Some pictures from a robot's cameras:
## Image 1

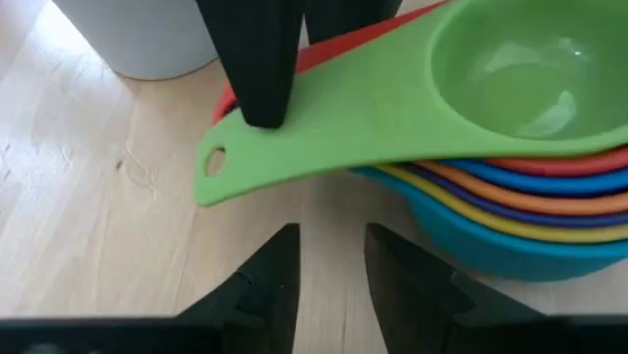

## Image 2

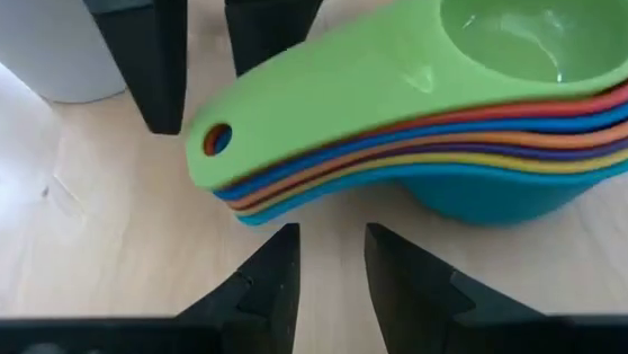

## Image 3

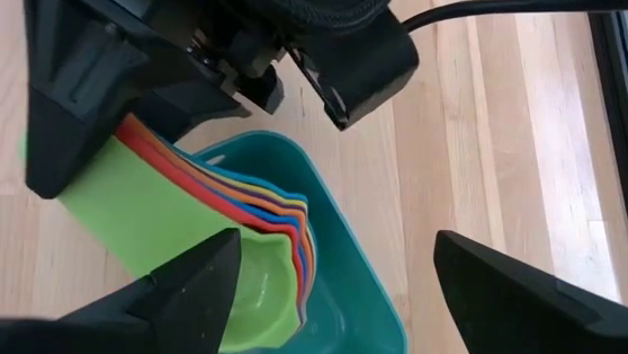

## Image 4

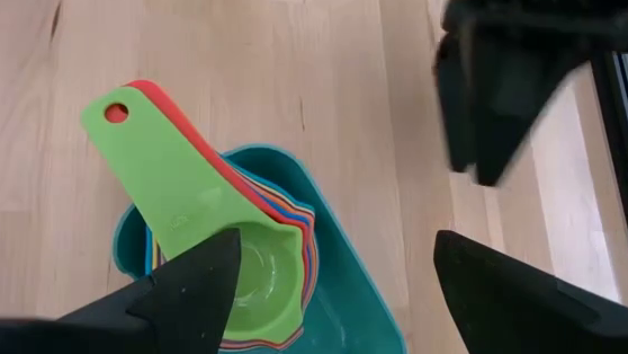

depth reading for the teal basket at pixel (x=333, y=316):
235 mm
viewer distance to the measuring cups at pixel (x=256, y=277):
167 mm
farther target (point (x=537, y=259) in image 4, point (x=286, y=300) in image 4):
point (x=537, y=259) in image 4
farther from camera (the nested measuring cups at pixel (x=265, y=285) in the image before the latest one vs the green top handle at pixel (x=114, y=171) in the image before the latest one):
the nested measuring cups
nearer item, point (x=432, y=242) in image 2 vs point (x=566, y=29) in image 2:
point (x=566, y=29) in image 2
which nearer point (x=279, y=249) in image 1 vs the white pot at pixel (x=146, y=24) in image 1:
point (x=279, y=249) in image 1
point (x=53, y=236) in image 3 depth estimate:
198 mm
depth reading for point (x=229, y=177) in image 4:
162 mm
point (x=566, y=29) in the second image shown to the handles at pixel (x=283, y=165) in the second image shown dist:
91 mm
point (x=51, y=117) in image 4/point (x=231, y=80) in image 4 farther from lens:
point (x=231, y=80) in image 4
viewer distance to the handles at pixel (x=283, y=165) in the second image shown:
96 mm
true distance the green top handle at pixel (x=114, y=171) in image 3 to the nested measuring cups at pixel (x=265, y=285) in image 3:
74 mm
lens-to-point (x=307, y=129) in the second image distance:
93 mm
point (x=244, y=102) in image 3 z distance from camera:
247 mm
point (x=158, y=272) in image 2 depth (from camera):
145 mm
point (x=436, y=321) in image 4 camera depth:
263 mm
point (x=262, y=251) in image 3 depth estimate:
149 mm
